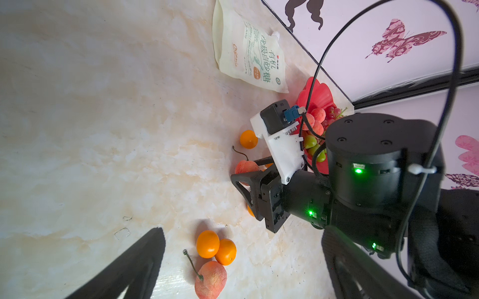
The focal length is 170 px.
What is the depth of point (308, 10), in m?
0.464
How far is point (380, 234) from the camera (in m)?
0.149
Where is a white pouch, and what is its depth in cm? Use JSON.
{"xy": [248, 52], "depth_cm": 34.2}
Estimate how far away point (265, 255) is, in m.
0.326
